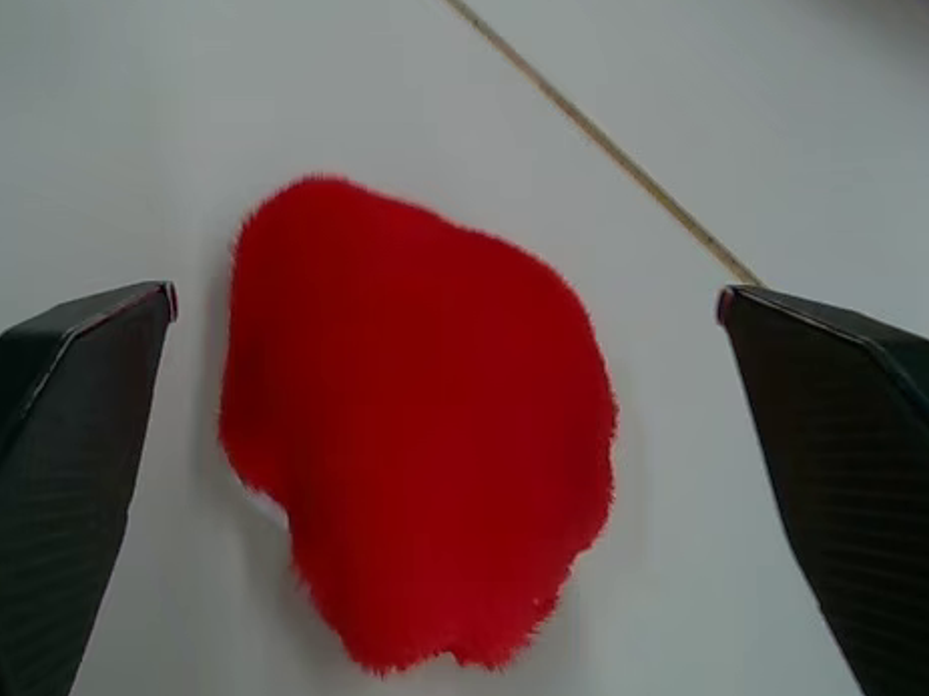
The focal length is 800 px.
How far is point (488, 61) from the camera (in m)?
0.198
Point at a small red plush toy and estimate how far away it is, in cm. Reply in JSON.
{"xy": [416, 446], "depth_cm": 10.9}
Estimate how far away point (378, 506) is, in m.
0.104
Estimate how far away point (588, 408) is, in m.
0.126
